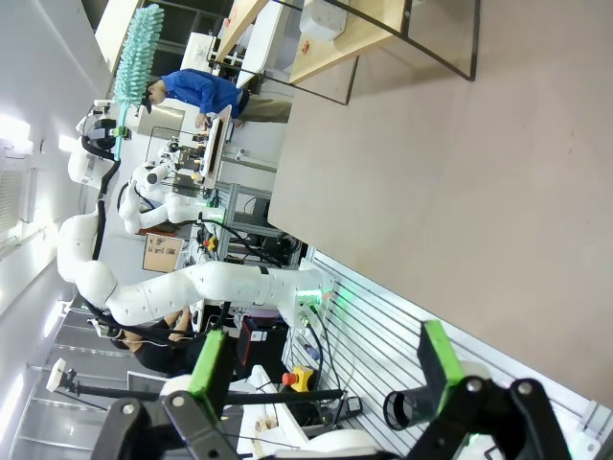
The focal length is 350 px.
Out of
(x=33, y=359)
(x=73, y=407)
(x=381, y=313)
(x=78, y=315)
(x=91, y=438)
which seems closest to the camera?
(x=381, y=313)

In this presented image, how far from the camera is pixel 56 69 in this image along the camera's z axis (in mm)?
2579

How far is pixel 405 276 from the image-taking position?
565mm

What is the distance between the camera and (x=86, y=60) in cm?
340.6

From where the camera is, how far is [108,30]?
169.25 inches

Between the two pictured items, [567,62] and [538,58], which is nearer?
[567,62]

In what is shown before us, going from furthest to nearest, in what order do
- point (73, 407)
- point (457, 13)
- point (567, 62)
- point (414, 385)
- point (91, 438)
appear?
point (73, 407) → point (91, 438) → point (414, 385) → point (457, 13) → point (567, 62)

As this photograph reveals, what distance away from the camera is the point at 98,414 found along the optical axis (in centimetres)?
267.3

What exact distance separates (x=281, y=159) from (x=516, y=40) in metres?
0.881

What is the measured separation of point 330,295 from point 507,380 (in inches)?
24.72

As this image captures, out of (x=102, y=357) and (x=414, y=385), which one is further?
(x=102, y=357)

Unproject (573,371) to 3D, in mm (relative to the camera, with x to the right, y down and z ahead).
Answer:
(297, 150, 279)

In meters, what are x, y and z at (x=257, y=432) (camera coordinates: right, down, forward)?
(-0.171, 0.671, 1.041)

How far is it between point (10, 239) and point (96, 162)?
255.1 centimetres

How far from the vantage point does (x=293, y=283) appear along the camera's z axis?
40.54 inches

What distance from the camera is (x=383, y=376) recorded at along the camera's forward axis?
2.507 feet

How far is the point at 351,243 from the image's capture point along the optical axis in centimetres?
72.0

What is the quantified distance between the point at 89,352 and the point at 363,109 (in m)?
4.496

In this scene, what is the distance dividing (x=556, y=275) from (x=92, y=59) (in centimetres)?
525.7

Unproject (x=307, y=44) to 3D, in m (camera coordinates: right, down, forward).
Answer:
(0.002, -0.424, 0.678)

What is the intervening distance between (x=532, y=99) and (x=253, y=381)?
1.171 meters

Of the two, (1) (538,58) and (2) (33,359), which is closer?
(1) (538,58)

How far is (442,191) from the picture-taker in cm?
51.3
